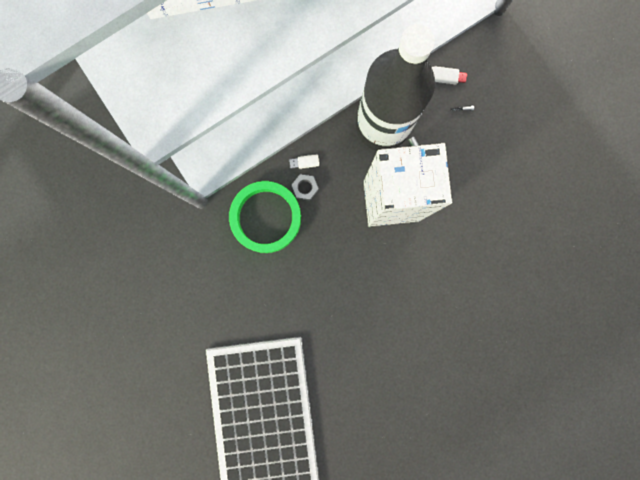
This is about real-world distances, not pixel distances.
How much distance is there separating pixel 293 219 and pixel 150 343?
0.26 metres

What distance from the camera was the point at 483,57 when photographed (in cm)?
83.7

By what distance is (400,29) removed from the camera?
0.83 m

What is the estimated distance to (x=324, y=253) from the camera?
820mm

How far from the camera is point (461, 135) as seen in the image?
830 millimetres

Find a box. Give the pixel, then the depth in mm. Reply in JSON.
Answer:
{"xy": [407, 184], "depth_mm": 615}

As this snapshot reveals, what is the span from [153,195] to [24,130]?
20.6cm

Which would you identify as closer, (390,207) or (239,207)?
(390,207)

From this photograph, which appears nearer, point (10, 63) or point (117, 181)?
point (10, 63)

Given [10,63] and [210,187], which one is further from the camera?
[210,187]

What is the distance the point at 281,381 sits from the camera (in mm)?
793

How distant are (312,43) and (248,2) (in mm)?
75

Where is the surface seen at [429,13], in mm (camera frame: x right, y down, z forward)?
(154, -319, 827)

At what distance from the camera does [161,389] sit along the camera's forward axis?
2.656ft

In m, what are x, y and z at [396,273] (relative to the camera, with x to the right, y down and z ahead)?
(0.106, 0.047, 0.819)

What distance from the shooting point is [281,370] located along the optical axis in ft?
2.60

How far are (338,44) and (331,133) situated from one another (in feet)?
0.86

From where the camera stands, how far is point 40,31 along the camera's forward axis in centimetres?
32.0
